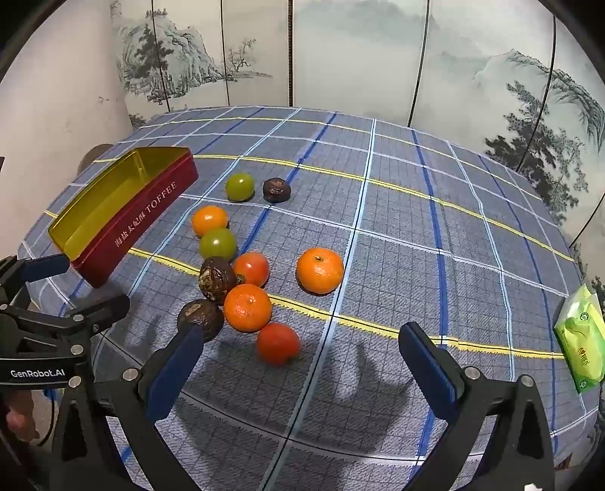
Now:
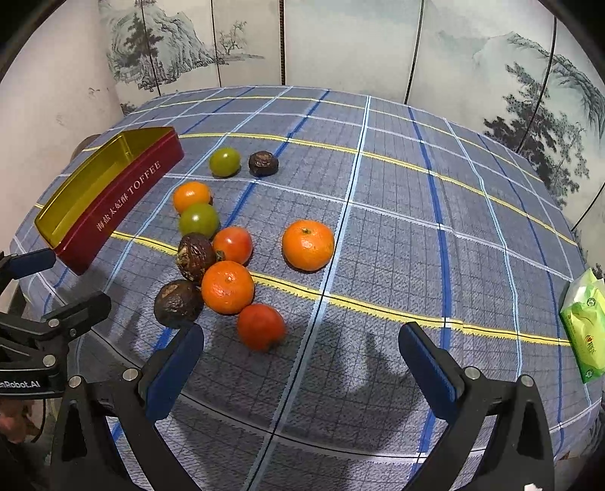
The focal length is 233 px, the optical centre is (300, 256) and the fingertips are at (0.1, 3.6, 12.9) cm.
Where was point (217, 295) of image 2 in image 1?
[239, 315]
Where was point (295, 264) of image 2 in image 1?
[308, 287]
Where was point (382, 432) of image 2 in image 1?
[385, 437]
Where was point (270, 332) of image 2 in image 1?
[286, 348]
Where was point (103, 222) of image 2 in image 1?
[121, 238]
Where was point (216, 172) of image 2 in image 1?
[231, 196]
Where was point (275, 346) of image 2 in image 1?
[290, 360]
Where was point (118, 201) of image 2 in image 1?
[136, 219]
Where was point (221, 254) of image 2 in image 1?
[242, 278]
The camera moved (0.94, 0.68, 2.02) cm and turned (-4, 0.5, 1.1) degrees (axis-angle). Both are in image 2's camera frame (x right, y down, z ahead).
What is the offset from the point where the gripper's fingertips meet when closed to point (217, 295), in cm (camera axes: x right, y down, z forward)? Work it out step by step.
Match in image 1: (239, 315)
Lens distortion: small
Without the rotation = (239, 315) rotated by (4, -0.5, -1.1) degrees = (239, 299)
Shift in x = 239 − 217 = 22 px
Pixels from centre = 239 − 300 = -61 px
Depth = (focal length × move right − pixels from centre × move ahead) / shift = (233 × 0.94 − (-61) × 2.02) / 22 = (219.02 − (-123.22)) / 22 = 342.24 / 22 = 15.6 cm
Right of the camera ≈ -5.8 cm
Down from the camera ≈ 2.8 cm
From the fingertips = (right, down, depth) − fingertips = (-5.8, 2.8, 15.6) − (0.1, 3.6, 12.9) = (-5.9, -0.8, 2.7) cm
Would closing now pinch that exact spot? no
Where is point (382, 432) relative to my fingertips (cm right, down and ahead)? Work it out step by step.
Match in image 1: (385, 437)
Lens distortion: too large to triangulate
Depth by eye ≈ 11.5 cm
Right of the camera ≈ 5.5 cm
Down from the camera ≈ 11.8 cm
From the fingertips = (right, down, depth) − fingertips = (5.5, 11.8, 11.5) − (0.1, 3.6, 12.9) = (5.4, 8.2, -1.4) cm
Would closing now pinch that exact spot? no
